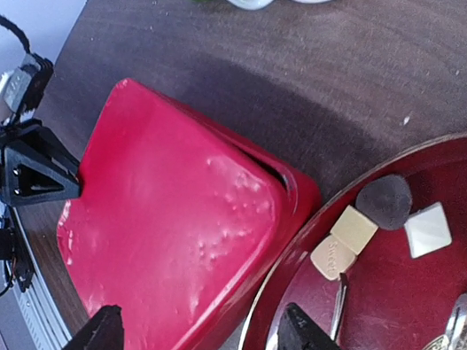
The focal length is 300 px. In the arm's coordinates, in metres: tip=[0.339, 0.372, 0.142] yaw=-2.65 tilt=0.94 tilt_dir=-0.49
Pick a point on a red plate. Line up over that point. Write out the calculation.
Red plate: pixel (400, 296)
Going straight down, the gripper lands at: (307, 282)
Offset right in the picture ≈ 0.064 m
Offset up in the picture ≈ -0.015 m
Picture right, in the arm's axes = (cos(yaw), sin(yaw)) = (cos(-2.65), sin(-2.65)) = (-0.882, -0.472)
Picture up, in the arm's axes = (-sin(yaw), cos(yaw)) = (0.472, -0.882)
Move = offset right × picture right + offset up × picture up = 0.064 × (-0.882, -0.472) + (-0.015) × (0.472, -0.882) = (-0.064, -0.017) m
Target = tip + move = (0.339, 0.372) + (-0.064, -0.017) = (0.275, 0.355) m
Distance to move = √((-0.064)² + (-0.017)²) = 0.066 m
Lined up to begin with (within 0.02 m)? 0.066 ≥ 0.02, so no
